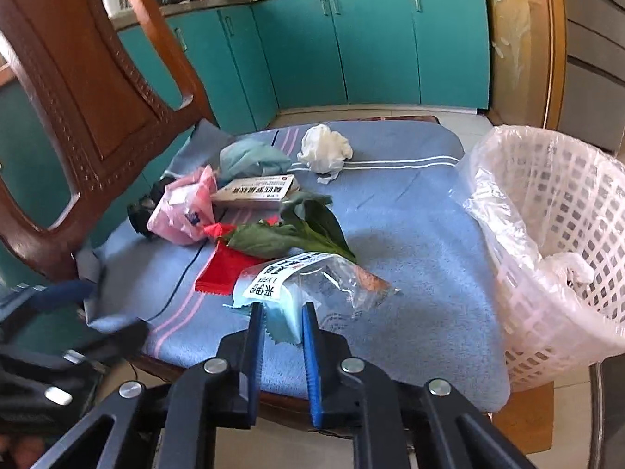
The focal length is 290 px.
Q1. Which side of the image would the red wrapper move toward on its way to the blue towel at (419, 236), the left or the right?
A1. right

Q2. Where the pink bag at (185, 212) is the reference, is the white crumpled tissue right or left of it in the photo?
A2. right

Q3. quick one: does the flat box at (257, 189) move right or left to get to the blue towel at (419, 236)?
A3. right

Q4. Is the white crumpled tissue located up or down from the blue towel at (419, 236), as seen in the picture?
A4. up

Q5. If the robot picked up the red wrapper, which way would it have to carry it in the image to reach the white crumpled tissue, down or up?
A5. up

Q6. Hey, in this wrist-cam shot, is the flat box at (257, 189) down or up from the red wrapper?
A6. up

